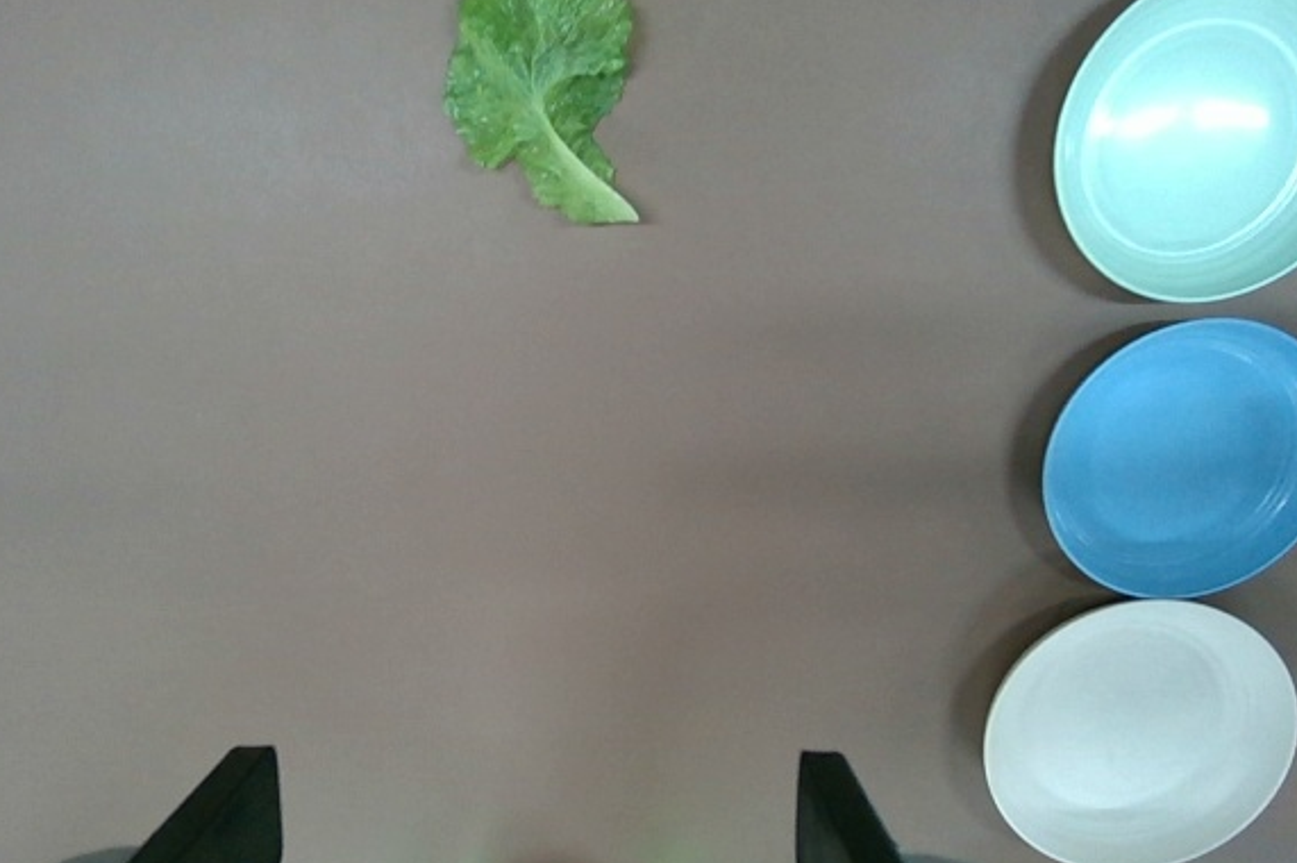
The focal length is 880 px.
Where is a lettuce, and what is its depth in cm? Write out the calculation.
Location: (541, 82)
Edges: (443, 92), (623, 88)
Size in pixels = sqrt((623 - 443)**2 + (92 - 88)**2) = 180 px
Real size ~ 11.4 cm
Distance = focal length * real size / size in pixels = 880 * 11.4 / 180 = 55.7 cm
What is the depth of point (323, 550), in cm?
65.1
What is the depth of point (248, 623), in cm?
66.9
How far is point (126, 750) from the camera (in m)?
0.704
